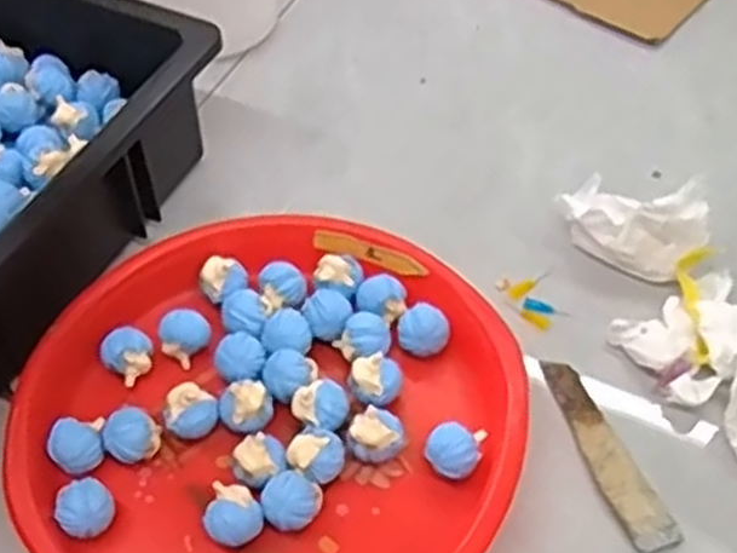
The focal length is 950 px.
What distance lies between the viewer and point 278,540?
448 mm

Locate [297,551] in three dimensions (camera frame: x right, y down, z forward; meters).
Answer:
(-0.034, 0.132, 0.446)

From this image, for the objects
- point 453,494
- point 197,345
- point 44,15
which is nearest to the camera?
point 453,494

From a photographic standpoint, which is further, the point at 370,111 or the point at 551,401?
the point at 370,111

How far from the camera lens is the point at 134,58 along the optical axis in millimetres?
595

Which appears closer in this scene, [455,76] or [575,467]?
[575,467]

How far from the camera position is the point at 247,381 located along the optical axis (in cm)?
48.4

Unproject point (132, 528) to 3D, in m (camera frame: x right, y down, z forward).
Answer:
(-0.116, 0.124, 0.455)

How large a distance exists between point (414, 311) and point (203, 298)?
0.126m

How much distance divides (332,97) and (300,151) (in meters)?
0.056

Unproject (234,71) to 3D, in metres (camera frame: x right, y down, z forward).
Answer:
(-0.095, -0.144, 0.683)

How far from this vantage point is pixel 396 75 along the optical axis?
26.52 inches

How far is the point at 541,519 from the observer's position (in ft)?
1.496

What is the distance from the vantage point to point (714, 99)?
2.114 ft

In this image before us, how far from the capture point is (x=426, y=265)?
53.1 cm

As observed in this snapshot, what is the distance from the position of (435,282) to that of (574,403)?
3.90 inches

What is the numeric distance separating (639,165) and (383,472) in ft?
0.896

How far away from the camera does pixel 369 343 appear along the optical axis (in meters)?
0.498

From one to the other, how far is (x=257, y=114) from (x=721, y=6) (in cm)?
34.4

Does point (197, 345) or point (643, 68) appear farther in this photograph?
point (643, 68)

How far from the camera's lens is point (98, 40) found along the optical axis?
2.066 feet

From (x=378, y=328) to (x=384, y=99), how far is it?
207 millimetres

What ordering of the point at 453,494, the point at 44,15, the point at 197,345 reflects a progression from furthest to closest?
1. the point at 44,15
2. the point at 197,345
3. the point at 453,494
